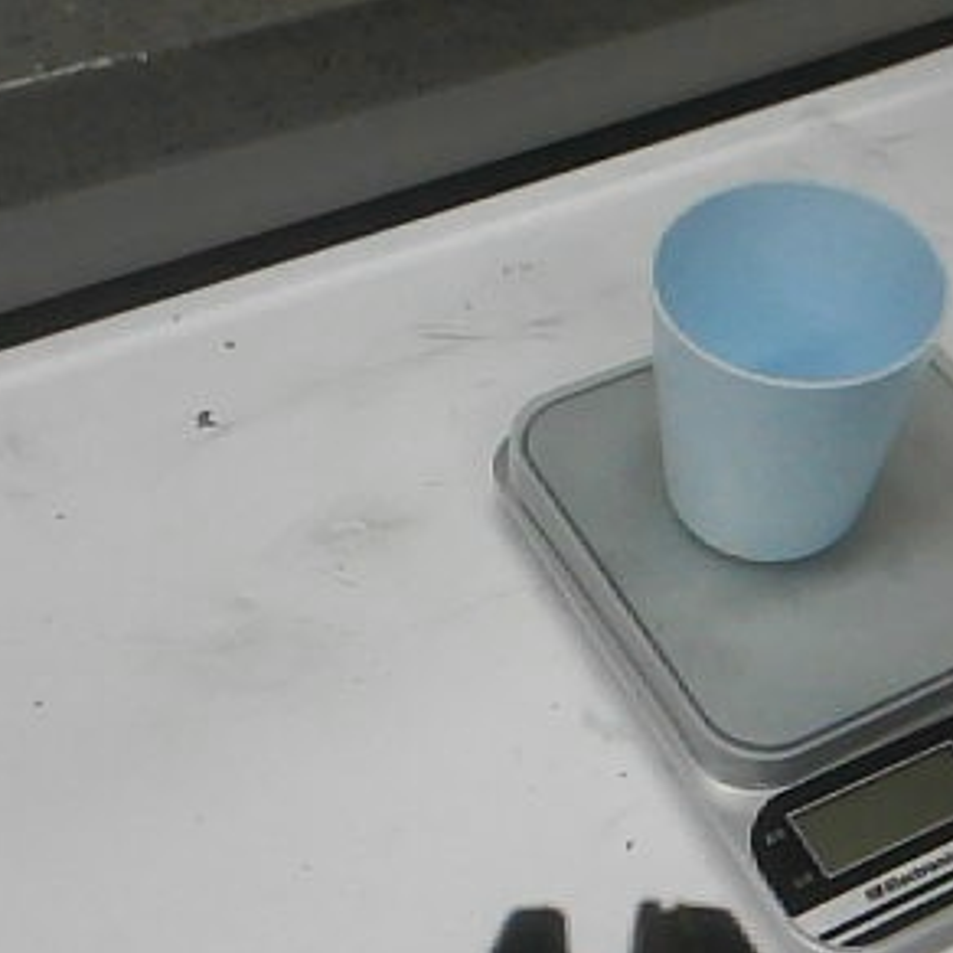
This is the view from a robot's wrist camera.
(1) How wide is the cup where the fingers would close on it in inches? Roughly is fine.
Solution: Best guess: 3 inches.
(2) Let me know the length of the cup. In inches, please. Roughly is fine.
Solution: It's 4 inches long.
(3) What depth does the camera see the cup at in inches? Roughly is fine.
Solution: Estimated at 17 inches.
